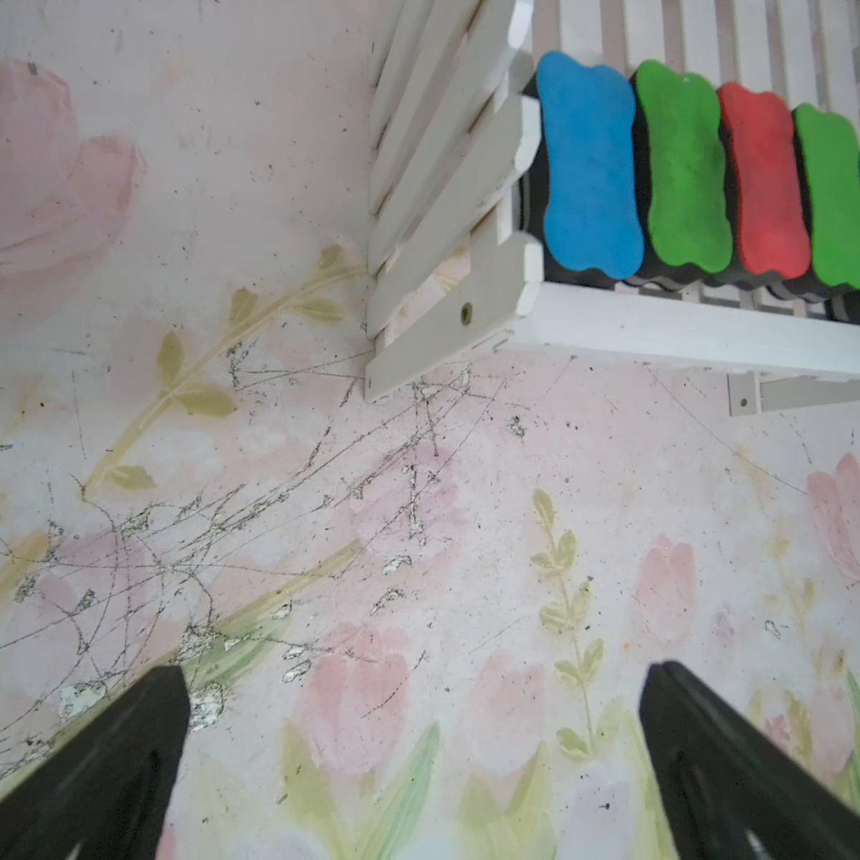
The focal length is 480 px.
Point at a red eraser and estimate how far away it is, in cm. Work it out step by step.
Position in the image: (770, 228)
Edges: (755, 93), (776, 272)
Apparent span = √((776 - 755)² + (272 - 93)²) = 180 px
Real span ≈ 6.7 cm
Depth = focal length × real span / apparent span = 480 × 6.7 / 180 = 17.9 cm
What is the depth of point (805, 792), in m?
0.063
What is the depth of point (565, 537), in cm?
31.4
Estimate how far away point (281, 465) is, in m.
0.263
